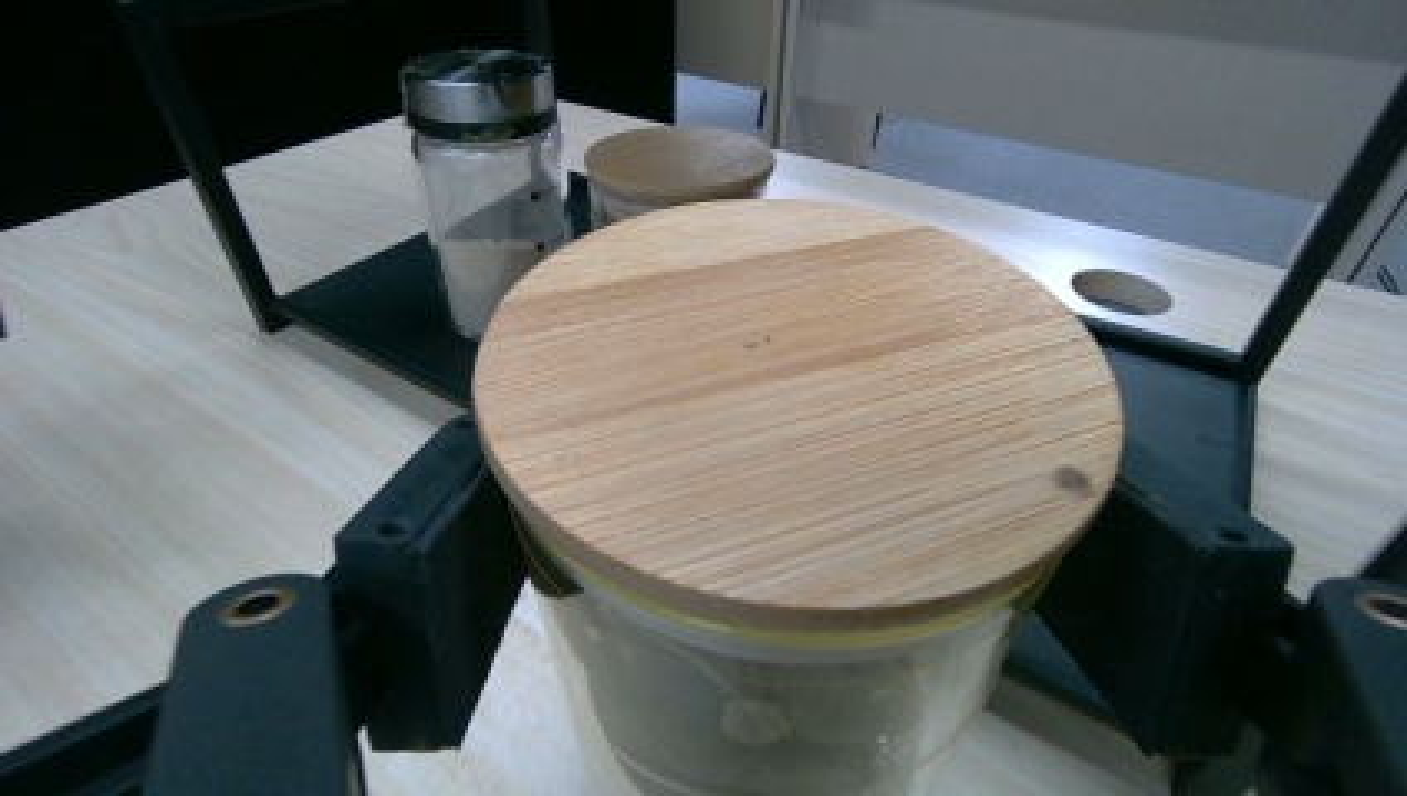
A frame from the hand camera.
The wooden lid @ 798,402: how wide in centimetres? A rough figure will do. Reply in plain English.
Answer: The width of the wooden lid @ 798,402 is 6 centimetres.
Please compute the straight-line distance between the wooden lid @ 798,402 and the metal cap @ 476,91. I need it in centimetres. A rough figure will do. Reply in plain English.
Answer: Taking depth into account, the wooden lid @ 798,402 and the metal cap @ 476,91 are 26 centimetres apart.
